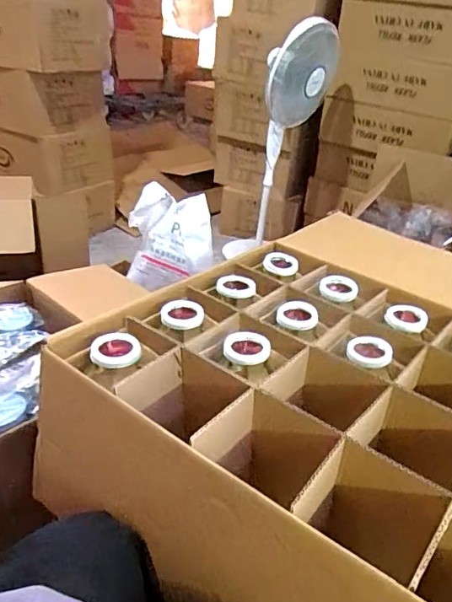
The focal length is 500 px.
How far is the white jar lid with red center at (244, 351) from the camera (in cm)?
64.0
